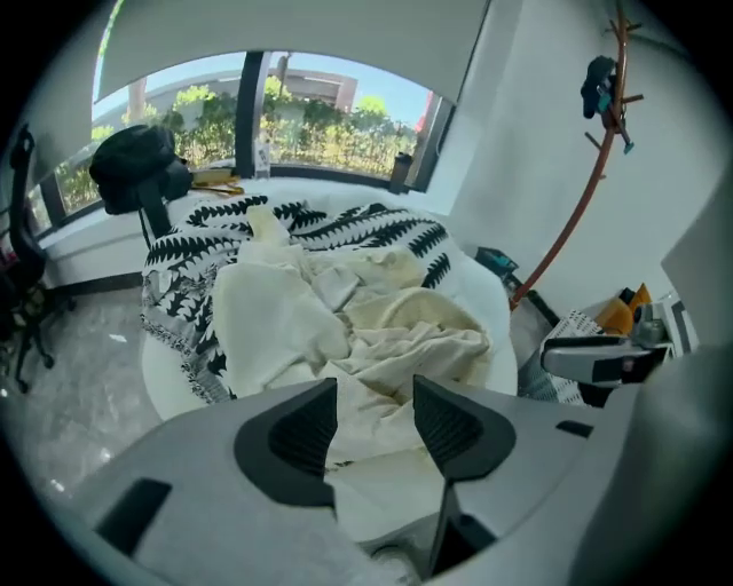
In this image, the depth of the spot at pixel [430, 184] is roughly 83.3 centimetres.
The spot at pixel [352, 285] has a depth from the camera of 28.2 centimetres.
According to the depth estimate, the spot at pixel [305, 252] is 30.5 centimetres from the camera.
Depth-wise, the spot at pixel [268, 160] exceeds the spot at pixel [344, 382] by 35.7 centimetres.
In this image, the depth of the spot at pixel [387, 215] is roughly 39.6 centimetres.
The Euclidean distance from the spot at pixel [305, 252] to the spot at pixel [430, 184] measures 86.6 centimetres.
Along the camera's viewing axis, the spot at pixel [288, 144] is 59.6 centimetres out.
